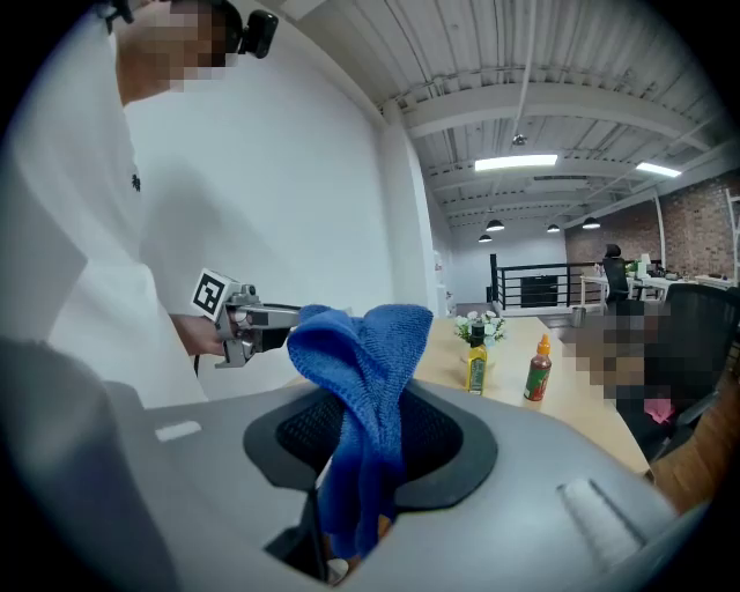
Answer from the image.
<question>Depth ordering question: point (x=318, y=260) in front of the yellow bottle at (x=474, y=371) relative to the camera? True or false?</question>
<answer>False</answer>
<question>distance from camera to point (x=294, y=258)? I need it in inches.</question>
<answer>Point (x=294, y=258) sits about 24.8 in away.</answer>
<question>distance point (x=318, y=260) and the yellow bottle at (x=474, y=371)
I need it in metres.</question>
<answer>Estimated: 0.699 m.</answer>
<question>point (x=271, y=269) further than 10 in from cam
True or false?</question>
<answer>True</answer>
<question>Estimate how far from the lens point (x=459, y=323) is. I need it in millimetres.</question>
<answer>It's roughly 552 mm from the lens.</answer>
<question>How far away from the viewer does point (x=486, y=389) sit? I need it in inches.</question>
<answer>Approximately 16.4 in.</answer>
